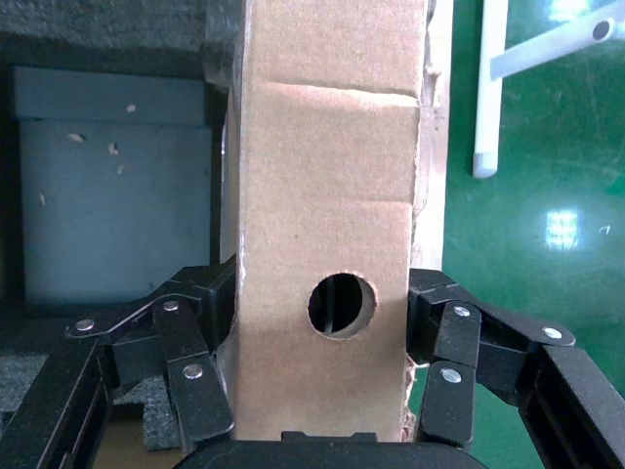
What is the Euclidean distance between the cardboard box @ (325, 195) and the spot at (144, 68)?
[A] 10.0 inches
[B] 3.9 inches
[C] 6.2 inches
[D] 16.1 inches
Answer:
A
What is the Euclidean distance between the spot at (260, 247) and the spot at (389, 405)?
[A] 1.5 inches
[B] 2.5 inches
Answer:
B
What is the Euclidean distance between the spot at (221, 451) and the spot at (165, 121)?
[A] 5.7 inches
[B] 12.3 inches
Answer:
B
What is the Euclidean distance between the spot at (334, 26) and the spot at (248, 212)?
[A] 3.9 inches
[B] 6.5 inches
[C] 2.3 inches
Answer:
C
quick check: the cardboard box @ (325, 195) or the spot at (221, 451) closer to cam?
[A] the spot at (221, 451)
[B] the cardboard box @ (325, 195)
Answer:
A
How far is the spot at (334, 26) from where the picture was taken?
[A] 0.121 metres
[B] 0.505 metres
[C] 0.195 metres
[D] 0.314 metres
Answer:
A
